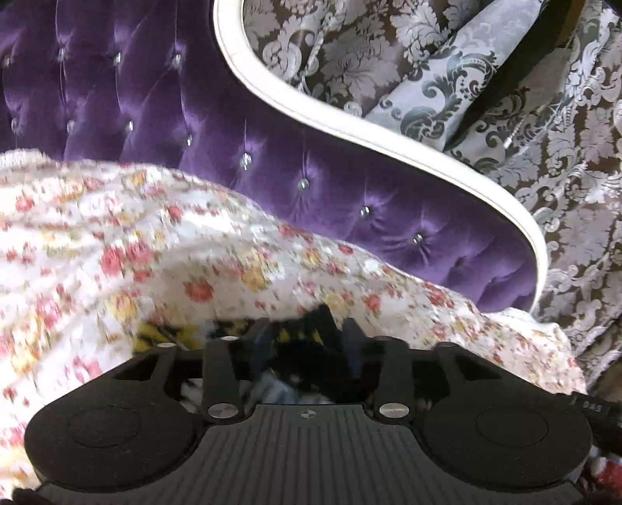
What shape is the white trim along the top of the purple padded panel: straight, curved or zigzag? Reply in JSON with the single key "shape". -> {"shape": "curved"}
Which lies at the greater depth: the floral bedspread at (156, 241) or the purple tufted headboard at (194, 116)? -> The purple tufted headboard
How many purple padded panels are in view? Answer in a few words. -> Just one
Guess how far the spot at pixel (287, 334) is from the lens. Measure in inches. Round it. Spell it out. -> Nine inches
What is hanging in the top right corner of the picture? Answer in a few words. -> A patterned curtain
